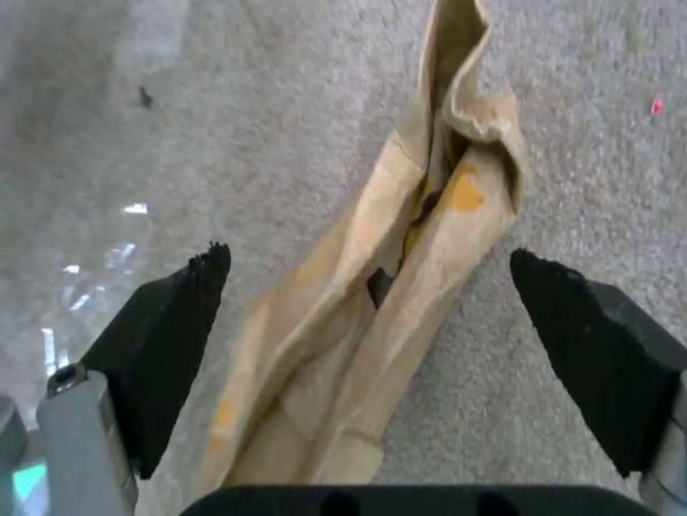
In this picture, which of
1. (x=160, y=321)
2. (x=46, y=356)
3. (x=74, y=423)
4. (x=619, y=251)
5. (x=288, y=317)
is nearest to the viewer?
(x=74, y=423)

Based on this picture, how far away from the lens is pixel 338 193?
0.200 meters

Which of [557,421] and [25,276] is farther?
[25,276]

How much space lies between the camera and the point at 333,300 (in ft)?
0.453

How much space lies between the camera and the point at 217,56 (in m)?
0.228

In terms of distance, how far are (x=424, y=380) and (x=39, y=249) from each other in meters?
0.250

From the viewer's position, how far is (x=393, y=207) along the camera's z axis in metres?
0.138

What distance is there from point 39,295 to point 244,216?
14.0cm

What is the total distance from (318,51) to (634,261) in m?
0.192

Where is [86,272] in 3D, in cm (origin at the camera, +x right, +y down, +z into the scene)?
(-16.3, 0.7, 21.8)

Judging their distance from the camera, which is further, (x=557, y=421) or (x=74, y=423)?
(x=557, y=421)

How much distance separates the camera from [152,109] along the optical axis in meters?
0.230

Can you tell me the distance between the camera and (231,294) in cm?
20.0

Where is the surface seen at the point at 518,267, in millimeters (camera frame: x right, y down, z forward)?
(61, 2, 123)

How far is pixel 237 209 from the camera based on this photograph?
208 millimetres

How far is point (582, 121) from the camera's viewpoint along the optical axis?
0.186 meters

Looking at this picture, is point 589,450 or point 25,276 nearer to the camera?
point 589,450

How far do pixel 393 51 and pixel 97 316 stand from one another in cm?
21.6

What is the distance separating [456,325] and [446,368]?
0.017 m

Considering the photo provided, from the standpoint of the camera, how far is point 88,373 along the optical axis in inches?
2.71

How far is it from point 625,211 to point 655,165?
0.077 feet

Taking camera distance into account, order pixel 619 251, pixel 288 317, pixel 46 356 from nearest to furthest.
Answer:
pixel 288 317 < pixel 619 251 < pixel 46 356

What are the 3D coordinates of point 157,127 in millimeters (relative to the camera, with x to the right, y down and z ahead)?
(-122, -64, 227)
